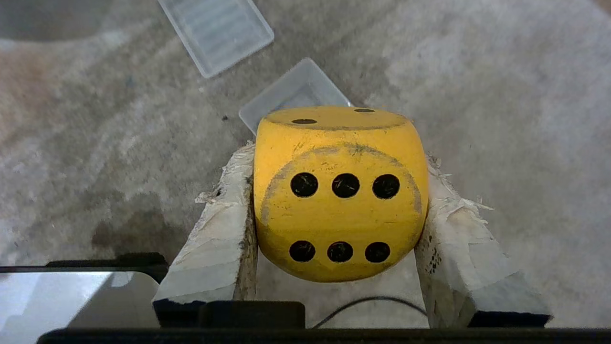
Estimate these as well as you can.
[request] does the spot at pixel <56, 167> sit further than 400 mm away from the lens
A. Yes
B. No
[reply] A
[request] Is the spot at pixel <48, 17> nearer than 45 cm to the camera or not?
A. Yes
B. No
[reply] B
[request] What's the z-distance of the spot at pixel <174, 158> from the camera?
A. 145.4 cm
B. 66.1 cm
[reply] B
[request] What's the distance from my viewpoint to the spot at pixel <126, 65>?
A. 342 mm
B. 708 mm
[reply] B
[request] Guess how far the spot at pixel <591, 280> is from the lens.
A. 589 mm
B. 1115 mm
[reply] A
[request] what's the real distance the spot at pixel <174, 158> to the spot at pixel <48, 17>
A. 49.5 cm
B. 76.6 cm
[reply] A
